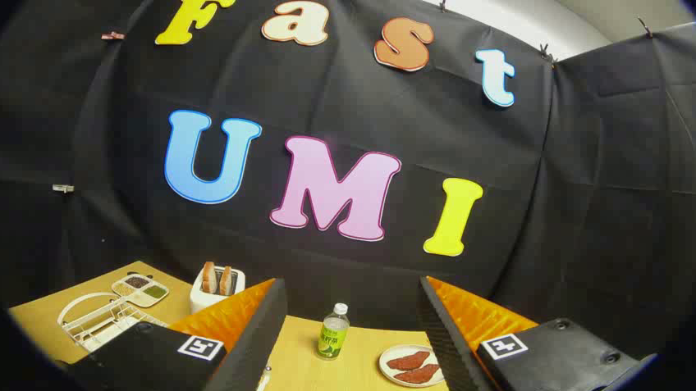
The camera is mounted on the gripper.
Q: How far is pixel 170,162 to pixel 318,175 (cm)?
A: Around 51.8 centimeters
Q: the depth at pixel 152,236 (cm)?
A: Around 80.0 centimeters
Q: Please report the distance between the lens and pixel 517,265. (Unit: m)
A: Around 0.914 meters
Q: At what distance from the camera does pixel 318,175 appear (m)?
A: Around 0.818 meters
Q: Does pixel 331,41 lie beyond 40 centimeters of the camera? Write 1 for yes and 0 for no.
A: 1
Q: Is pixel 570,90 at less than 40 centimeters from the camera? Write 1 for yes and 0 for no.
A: 0
